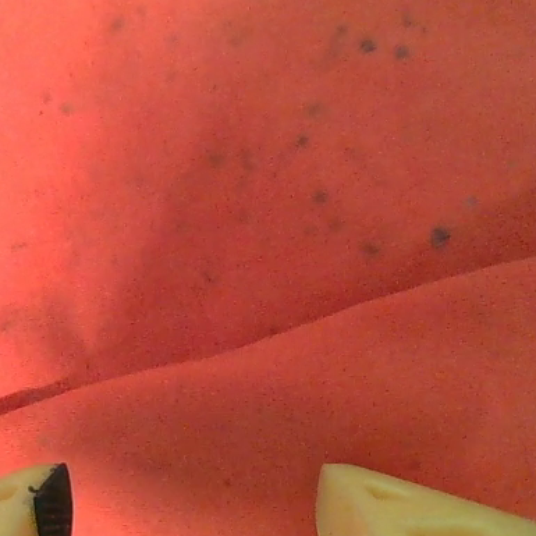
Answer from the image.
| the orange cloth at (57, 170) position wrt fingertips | 3 cm to the left, then 4 cm up, then 5 cm forward |
